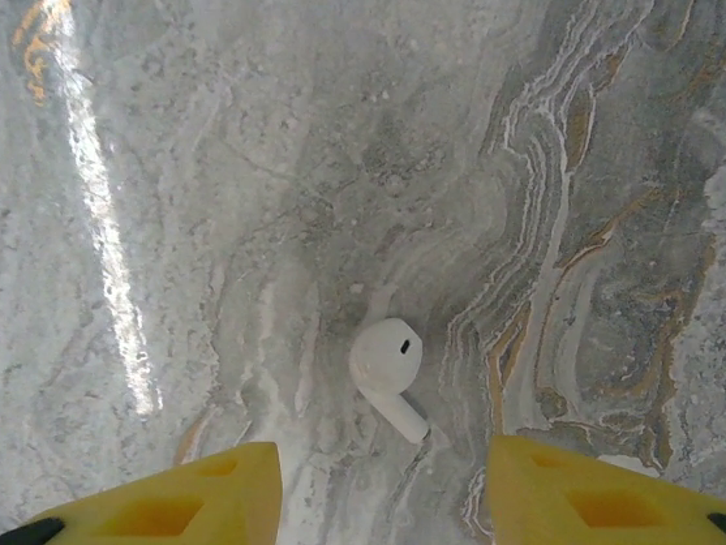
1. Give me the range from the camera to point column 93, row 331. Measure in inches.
Approx. 4.6 inches
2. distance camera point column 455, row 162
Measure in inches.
Approx. 4.1 inches
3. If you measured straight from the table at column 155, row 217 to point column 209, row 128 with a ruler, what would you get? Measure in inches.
Approx. 0.9 inches
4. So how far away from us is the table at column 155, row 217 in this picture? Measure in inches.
Approx. 4.2 inches
